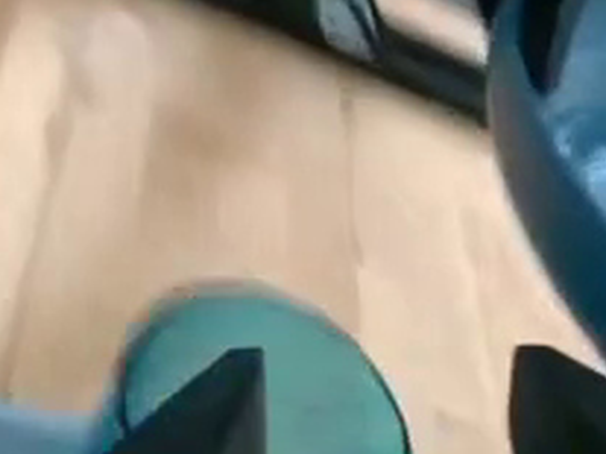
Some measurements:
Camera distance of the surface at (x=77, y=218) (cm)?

I'd say 49.1 cm.

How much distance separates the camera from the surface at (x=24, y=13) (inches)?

It's 22.9 in away.

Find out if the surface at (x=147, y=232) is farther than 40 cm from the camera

yes

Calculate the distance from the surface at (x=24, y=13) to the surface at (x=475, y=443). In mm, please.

They're about 369 mm apart.

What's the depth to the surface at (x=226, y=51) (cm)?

66.4 cm or so.

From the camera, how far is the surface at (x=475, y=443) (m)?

Estimated at 0.521 m.

